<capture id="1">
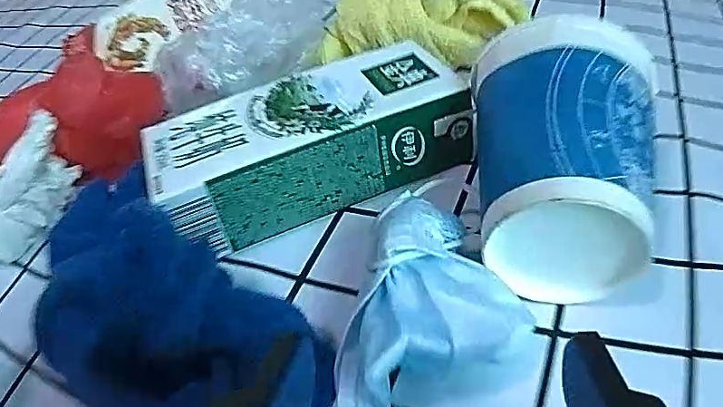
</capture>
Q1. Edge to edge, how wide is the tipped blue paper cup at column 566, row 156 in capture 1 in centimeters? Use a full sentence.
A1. Edge to edge, the tipped blue paper cup at column 566, row 156 in capture 1 spans 5.8 cm.

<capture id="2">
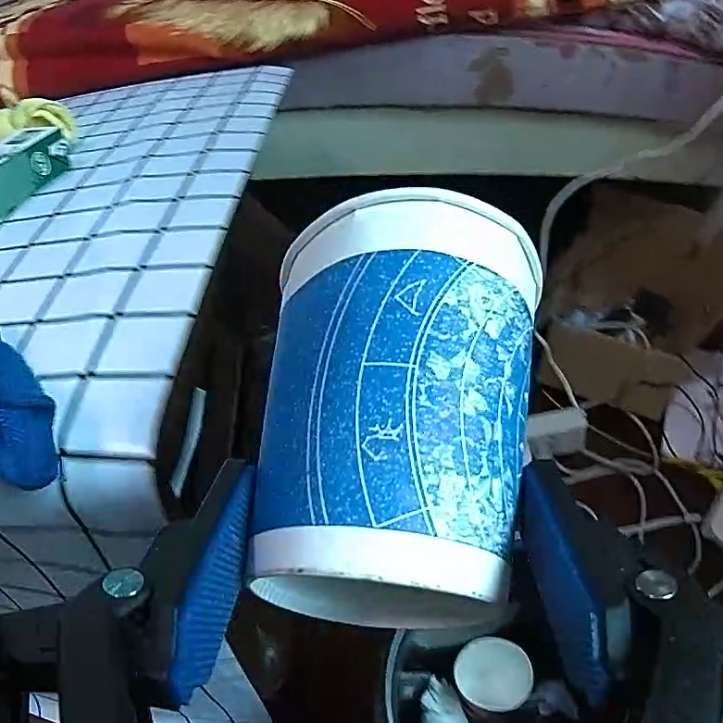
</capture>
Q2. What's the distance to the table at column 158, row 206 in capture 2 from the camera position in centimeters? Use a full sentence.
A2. The distance from the camera to the table at column 158, row 206 in capture 2 is 31.8 cm.

